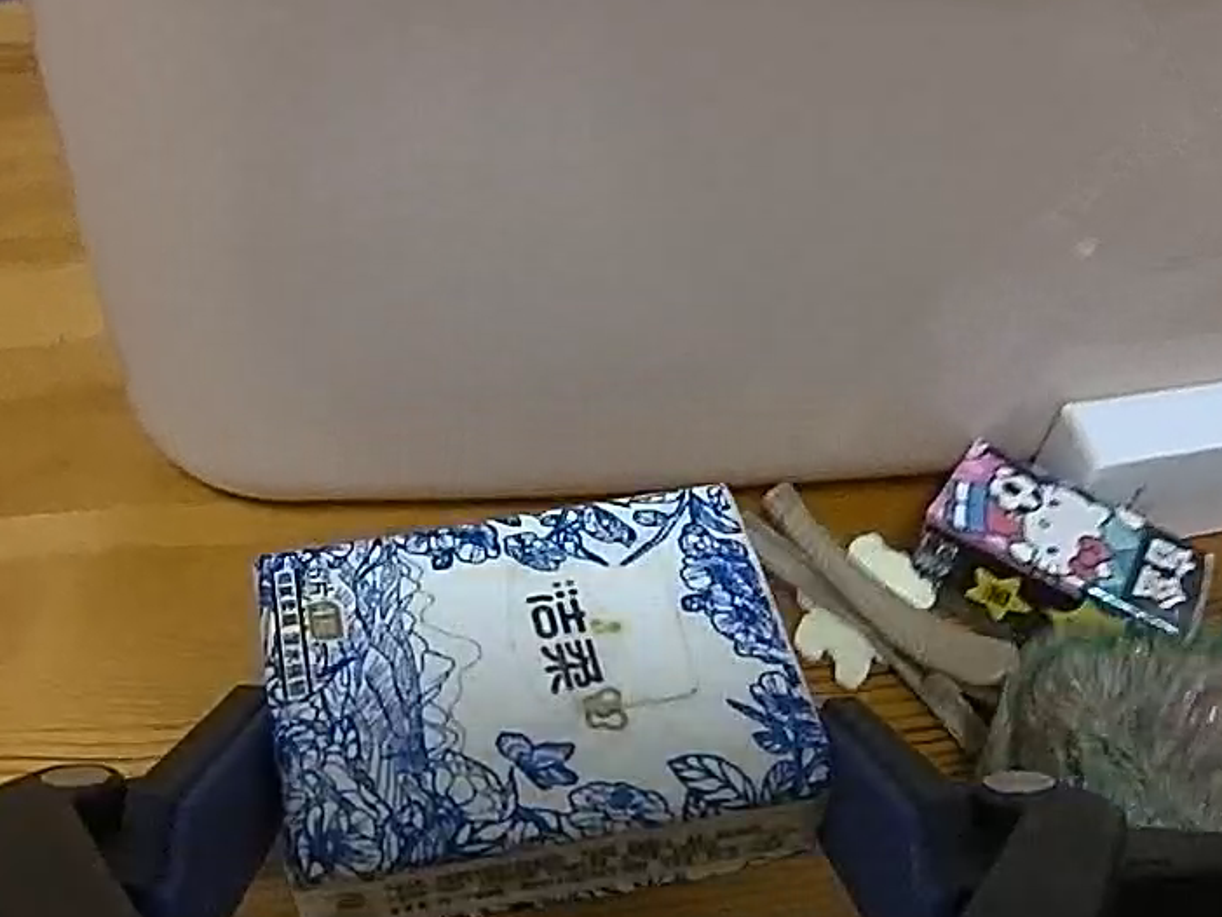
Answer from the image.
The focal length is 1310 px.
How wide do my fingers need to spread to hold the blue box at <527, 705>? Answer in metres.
0.058 m.

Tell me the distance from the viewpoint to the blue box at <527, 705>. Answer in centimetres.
14.0 cm.

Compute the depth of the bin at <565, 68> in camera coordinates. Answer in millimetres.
162 mm.

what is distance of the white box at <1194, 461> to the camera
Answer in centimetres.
22.5 cm.

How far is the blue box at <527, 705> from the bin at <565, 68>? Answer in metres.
0.078 m.

